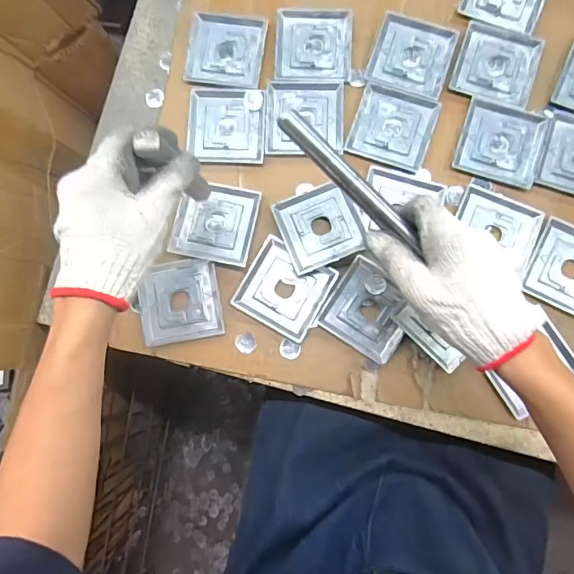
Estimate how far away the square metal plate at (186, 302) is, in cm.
49.8
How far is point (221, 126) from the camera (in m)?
0.523
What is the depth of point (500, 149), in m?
0.508
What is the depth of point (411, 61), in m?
0.527
